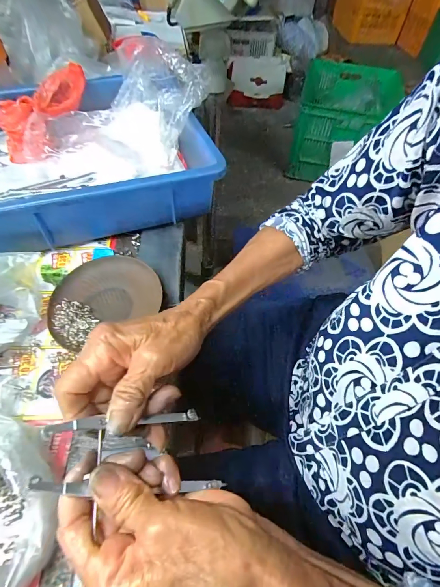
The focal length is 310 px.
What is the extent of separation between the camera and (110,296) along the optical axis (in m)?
0.338

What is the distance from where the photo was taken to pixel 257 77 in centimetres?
242.5

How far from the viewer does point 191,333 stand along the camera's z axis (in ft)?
0.731

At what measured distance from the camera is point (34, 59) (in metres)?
0.559

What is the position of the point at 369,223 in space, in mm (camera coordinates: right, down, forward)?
(133, -62, 279)

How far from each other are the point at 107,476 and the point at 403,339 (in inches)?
7.80

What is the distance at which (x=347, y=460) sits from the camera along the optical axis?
238 millimetres

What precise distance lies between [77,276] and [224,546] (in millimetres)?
289

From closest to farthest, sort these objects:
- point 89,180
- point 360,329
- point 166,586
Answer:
point 166,586 → point 360,329 → point 89,180

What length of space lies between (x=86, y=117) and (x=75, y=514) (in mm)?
529

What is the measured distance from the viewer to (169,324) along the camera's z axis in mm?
220

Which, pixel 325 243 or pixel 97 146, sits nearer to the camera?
pixel 325 243

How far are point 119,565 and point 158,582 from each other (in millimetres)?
22

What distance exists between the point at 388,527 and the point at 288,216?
26.4 centimetres

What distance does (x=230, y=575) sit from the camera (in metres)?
0.136

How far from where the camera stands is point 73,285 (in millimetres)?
338

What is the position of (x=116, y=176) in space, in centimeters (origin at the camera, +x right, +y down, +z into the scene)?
(-15.1, -17.0, 45.7)

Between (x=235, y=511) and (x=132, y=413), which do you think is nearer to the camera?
(x=235, y=511)

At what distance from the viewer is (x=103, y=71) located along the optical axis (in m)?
0.540

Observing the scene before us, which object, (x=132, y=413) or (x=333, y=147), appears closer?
(x=132, y=413)

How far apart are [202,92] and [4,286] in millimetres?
321

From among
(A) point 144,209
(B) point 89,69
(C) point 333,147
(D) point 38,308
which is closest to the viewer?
(D) point 38,308

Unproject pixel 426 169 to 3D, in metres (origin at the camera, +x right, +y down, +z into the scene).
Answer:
(0.136, -0.082, 0.208)
